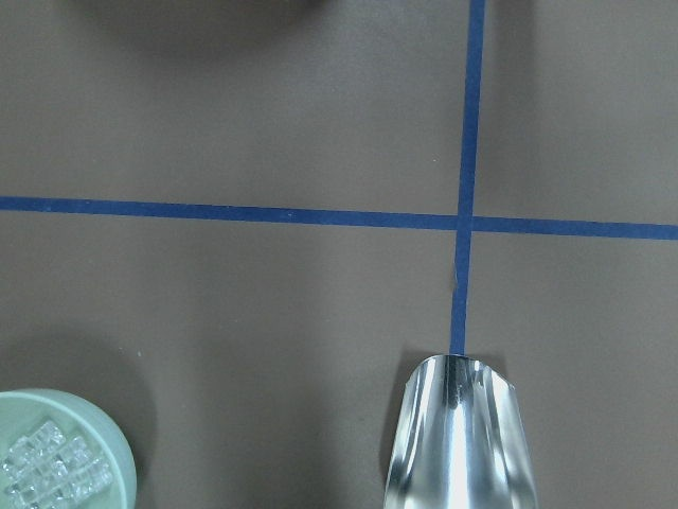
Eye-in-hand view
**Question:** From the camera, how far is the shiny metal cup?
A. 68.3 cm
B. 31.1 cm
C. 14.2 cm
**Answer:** B

